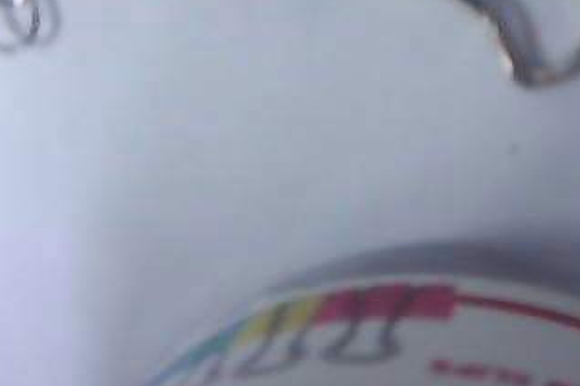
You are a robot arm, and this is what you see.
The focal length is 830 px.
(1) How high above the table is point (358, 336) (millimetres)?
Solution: 17 millimetres
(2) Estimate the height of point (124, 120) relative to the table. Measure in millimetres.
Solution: 0 millimetres
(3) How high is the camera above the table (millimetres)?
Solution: 93 millimetres
